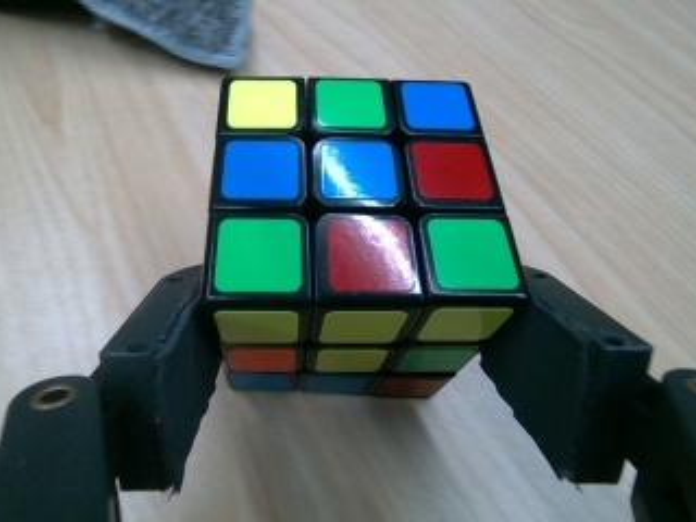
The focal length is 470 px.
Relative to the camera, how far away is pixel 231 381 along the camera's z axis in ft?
0.386

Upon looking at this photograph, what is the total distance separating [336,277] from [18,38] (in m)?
0.195

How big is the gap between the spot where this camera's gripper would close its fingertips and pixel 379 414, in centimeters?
3.7

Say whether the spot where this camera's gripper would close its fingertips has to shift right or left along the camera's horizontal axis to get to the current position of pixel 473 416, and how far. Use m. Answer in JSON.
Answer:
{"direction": "right", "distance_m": 0.033}

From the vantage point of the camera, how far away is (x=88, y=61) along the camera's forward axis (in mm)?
179

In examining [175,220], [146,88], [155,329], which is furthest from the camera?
[146,88]

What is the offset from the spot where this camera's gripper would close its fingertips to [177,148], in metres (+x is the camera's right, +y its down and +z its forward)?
(-0.060, -0.046, 0.049)

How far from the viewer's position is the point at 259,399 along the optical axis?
12.3 cm

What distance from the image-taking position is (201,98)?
0.576ft

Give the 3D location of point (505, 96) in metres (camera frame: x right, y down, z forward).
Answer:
(0.063, -0.066, 0.196)

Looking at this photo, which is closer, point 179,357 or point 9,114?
point 179,357

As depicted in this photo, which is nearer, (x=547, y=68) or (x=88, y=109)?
(x=88, y=109)

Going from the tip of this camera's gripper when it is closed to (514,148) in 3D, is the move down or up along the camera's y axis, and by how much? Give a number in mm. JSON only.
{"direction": "up", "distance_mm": 48}

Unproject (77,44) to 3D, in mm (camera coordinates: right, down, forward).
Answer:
(-110, -88, 184)

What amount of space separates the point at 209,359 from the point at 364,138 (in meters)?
0.050

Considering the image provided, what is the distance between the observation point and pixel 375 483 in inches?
4.58

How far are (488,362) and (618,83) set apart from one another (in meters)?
0.172

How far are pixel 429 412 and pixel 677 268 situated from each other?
99mm

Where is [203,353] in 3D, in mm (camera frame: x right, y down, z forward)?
(-26, 16, 82)

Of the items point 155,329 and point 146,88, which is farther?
point 146,88

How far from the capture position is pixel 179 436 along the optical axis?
7.0 centimetres

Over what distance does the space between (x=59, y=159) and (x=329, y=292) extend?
131 millimetres

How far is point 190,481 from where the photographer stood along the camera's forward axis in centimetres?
11.1

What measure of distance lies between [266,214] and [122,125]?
0.383 ft

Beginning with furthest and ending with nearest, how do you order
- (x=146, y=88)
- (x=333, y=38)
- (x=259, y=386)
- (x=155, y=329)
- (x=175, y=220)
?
(x=333, y=38), (x=146, y=88), (x=175, y=220), (x=259, y=386), (x=155, y=329)

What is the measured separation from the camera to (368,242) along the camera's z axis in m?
0.078

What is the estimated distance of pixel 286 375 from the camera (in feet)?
0.333
